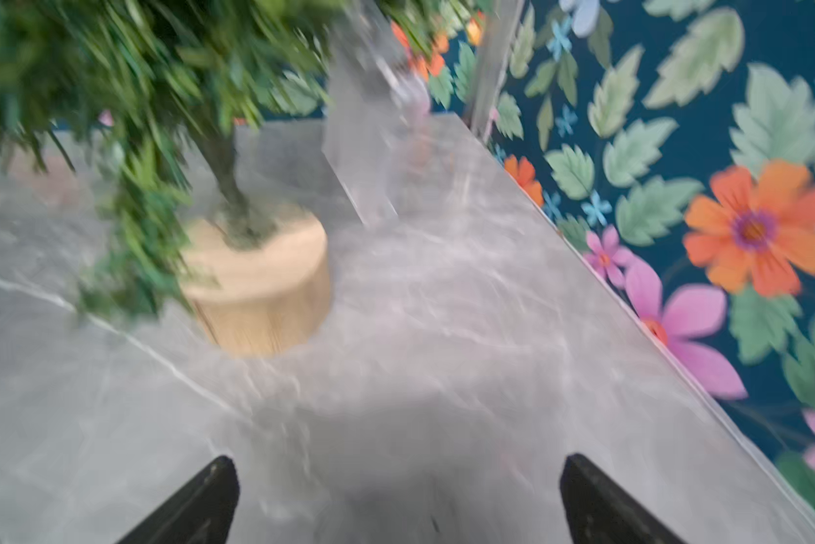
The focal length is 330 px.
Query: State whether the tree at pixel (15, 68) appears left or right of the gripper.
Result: left
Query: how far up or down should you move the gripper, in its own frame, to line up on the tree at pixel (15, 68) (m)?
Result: up by 0.10 metres
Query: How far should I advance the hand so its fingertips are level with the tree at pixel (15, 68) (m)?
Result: approximately 0.05 metres
